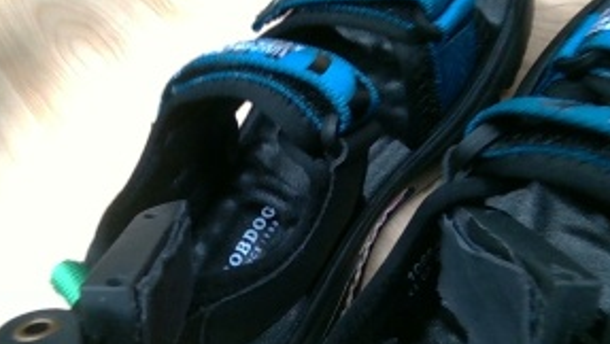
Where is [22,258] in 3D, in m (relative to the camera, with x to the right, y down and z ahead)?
(-0.140, 0.043, 0.219)

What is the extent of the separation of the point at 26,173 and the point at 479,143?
0.242 meters

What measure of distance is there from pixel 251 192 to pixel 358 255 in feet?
0.128

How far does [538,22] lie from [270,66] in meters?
0.129

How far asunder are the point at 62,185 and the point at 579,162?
0.742 feet

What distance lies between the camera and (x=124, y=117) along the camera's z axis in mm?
237

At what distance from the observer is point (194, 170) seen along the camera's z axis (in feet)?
0.458

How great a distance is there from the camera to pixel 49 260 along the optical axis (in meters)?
0.213

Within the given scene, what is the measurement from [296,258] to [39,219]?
0.168 m

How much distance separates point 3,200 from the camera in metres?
0.240

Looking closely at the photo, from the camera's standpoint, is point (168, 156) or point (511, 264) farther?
point (168, 156)

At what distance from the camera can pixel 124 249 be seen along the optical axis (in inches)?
2.93

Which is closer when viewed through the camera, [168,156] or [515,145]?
[515,145]

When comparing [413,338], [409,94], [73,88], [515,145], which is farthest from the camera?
[73,88]

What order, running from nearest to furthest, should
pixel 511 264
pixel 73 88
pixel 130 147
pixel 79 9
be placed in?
pixel 511 264, pixel 130 147, pixel 73 88, pixel 79 9

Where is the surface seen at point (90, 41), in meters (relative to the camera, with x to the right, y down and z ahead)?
(-0.128, -0.078, 0.272)

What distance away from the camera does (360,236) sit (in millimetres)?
145

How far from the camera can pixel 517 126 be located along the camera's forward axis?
0.314 ft

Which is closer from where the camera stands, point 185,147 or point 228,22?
point 185,147

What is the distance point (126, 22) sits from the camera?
0.883 ft

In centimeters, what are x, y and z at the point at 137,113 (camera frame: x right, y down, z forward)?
(-8.7, -3.0, 23.6)

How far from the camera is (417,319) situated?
4.53 inches

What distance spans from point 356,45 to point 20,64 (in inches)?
9.48
